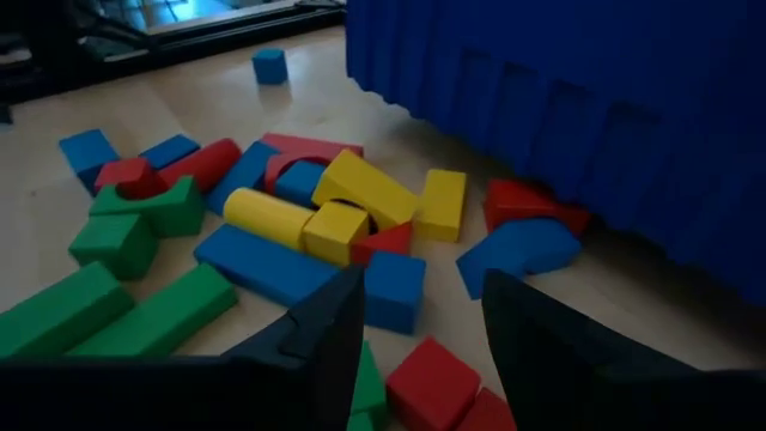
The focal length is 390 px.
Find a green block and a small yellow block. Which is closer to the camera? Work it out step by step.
Green block: pixel (49, 323), depth ~ 18.2 cm
Small yellow block: pixel (339, 223), depth ~ 23.3 cm
Depths: 18.2 < 23.3
Answer: green block
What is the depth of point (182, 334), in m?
0.205
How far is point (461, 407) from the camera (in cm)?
15.7
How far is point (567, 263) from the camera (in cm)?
24.4
